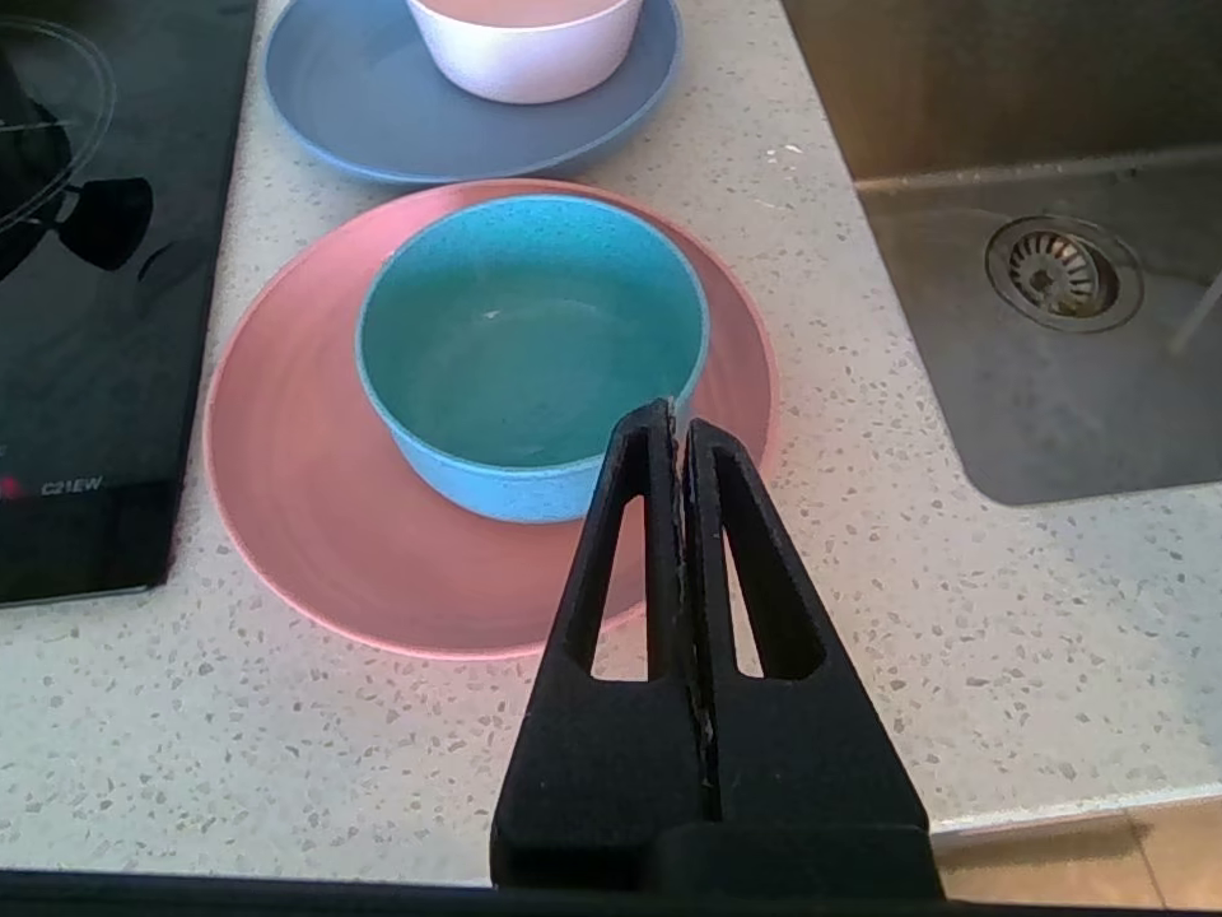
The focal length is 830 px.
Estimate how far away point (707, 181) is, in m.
0.37
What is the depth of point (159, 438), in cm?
30.9
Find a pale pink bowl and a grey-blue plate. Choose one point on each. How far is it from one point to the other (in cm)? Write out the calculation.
Pale pink bowl: pixel (525, 45), depth ≈ 35.5 cm
Grey-blue plate: pixel (372, 107), depth ≈ 38.0 cm
Offset in the image plane ≈ 7.4 cm
Depth offset = 38.0 - 35.5 = 2.5 cm
Total distance = sqrt(offset in the image plane^2 + depth offset^2) = sqrt(7.4^2 + 2.5^2) = 7.8 cm
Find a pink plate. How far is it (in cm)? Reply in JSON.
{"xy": [334, 510], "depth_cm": 28.5}
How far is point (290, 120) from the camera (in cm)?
35.2
